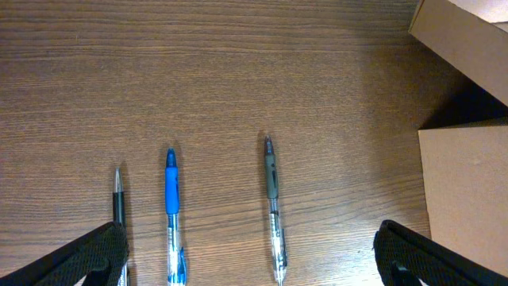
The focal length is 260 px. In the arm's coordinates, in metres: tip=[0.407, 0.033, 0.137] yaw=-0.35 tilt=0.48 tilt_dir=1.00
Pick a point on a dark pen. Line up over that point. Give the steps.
Dark pen: at (119, 206)
Going straight down, the gripper lands at: (236, 181)
Gap right in the image ≈ -0.101 m
Gap up in the image ≈ -0.020 m
Image right, in the arm's axes = (cos(yaw), sin(yaw)) = (cos(-0.35), sin(-0.35)) = (0.939, -0.343)
Image up, in the arm's axes = (-sin(yaw), cos(yaw)) = (0.343, 0.939)
Move = gap right × image right + gap up × image up = -0.101 × (0.939, -0.343) + (-0.020) × (0.343, 0.939) = (-0.102, 0.016) m
Target = tip + move = (0.407, 0.033) + (-0.102, 0.016) = (0.305, 0.049) m
Distance to move = √((-0.102)² + 0.016²) = 0.103 m
Lined up before the move (within 0.02 m)? 0.103 ≥ 0.02, so no
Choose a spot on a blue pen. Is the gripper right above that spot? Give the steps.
Blue pen: at (177, 270)
Going straight down, the gripper lands at: (236, 181)
Gap right in the image ≈ -0.052 m
Gap up in the image ≈ -0.079 m
Image right, in the arm's axes = (cos(yaw), sin(yaw)) = (cos(-0.35), sin(-0.35)) = (0.939, -0.343)
Image up, in the arm's axes = (-sin(yaw), cos(yaw)) = (0.343, 0.939)
Move = gap right × image right + gap up × image up = -0.052 × (0.939, -0.343) + (-0.079) × (0.343, 0.939) = (-0.076, -0.056) m
Target = tip + move = (0.407, 0.033) + (-0.076, -0.056) = (0.331, -0.023) m
Distance to move = √((-0.076)² + (-0.056)²) = 0.094 m
Lined up (within 0.02 m)? 0.094 ≥ 0.02, so no
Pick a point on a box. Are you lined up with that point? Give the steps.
Box: at (459, 27)
Going straight down, the gripper lands at: (236, 181)
Gap right in the image ≈ 0.172 m
Gap up in the image ≈ 0.128 m
Image right, in the arm's axes = (cos(yaw), sin(yaw)) = (cos(-0.35), sin(-0.35)) = (0.939, -0.343)
Image up, in the arm's axes = (-sin(yaw), cos(yaw)) = (0.343, 0.939)
Move = gap right × image right + gap up × image up = 0.172 × (0.939, -0.343) + 0.128 × (0.343, 0.939) = (0.205, 0.061) m
Target = tip + move = (0.407, 0.033) + (0.205, 0.061) = (0.612, 0.094) m
Distance to move = √(0.205² + 0.061²) = 0.214 m
Lined up (within 0.02 m)? 0.214 ≥ 0.02, so no
